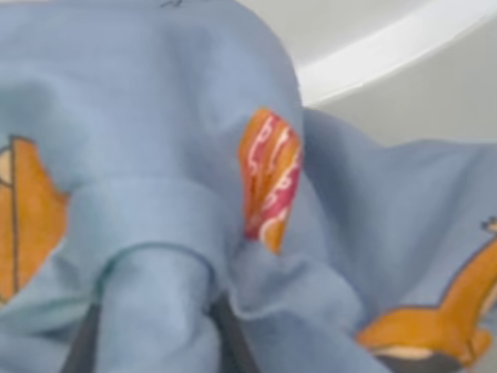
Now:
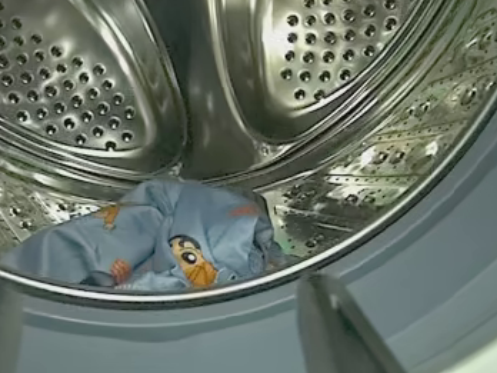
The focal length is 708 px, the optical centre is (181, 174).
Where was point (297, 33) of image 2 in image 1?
out of view
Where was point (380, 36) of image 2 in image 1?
out of view
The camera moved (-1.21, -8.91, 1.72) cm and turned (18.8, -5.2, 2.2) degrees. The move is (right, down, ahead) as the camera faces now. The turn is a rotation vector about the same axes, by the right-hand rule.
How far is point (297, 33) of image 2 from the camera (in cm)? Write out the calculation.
Same point in image 1: out of view, so can't triangulate
Estimated depth: about 52.5 cm
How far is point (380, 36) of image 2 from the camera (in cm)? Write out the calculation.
Same point in image 1: out of view, so can't triangulate
Estimated depth: about 53.4 cm
